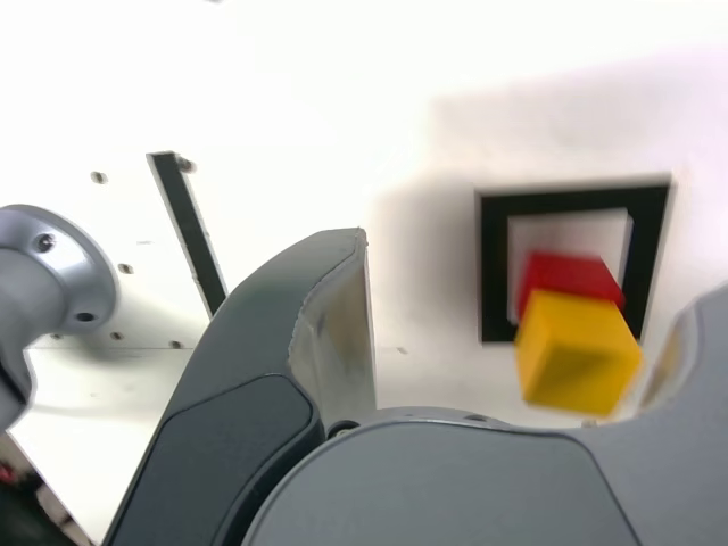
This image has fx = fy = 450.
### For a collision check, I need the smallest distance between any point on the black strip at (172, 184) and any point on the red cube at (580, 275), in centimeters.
19

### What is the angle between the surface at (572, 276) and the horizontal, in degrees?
89

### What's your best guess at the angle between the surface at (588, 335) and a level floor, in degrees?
89

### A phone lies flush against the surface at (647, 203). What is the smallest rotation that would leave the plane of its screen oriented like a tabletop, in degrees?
0

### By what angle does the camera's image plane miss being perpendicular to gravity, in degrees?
32

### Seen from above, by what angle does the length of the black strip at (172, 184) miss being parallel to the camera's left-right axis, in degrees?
80

